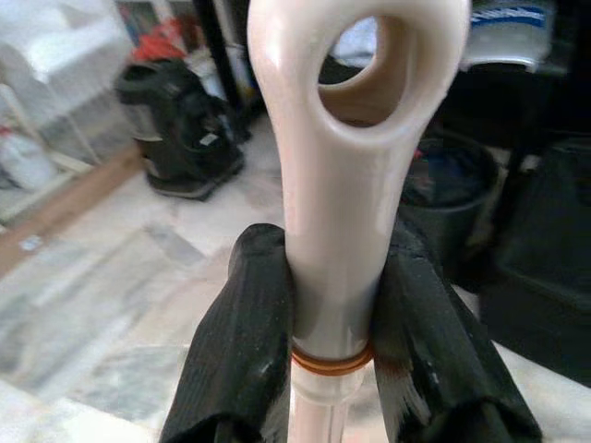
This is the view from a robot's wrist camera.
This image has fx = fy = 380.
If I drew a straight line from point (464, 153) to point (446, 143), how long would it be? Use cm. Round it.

5 cm

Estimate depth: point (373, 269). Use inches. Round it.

3 in

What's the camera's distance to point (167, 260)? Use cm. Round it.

109 cm

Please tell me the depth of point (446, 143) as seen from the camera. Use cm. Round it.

87 cm

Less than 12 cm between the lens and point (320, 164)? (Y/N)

Y

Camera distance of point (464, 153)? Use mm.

852 mm

